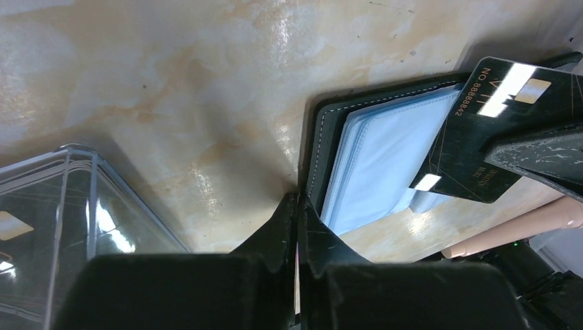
Going 40 millimetres along the direction the fingers point: short of the black credit card still? Yes or no?

no

Give the lateral move that would center the gripper on the black credit card. Roughly is fine. Say it as you would aloud.

ninety-eight millimetres right

how far in front of the tool tip is the floppy black bifold card holder at 333,109, along the approach
Roughly is fine. Say it as you would aloud.

five millimetres

Tell me whether the floppy black bifold card holder at 333,109 is left or right of the end effector.

right

